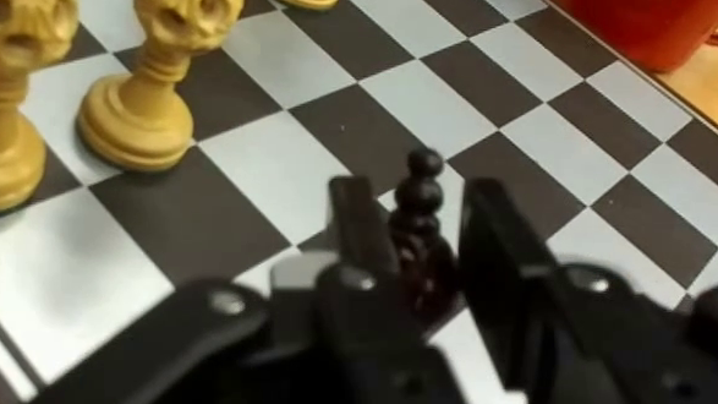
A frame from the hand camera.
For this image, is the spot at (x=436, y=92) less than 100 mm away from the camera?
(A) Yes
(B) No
B
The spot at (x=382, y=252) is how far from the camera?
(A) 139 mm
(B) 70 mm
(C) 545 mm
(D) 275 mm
A
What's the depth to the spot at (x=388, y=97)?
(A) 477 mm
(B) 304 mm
B
